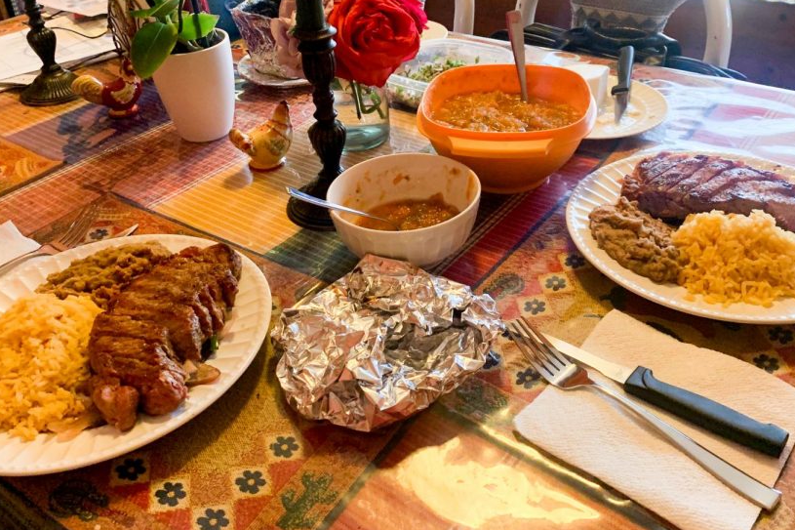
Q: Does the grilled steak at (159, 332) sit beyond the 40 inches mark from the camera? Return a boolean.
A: false
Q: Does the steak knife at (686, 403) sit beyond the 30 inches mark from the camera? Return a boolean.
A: false
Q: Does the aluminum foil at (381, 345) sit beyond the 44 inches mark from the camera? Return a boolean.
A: false
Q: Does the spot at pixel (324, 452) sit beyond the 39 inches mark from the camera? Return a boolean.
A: false
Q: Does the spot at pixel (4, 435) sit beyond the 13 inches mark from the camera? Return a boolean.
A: true
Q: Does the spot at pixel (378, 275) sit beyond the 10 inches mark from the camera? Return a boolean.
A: true
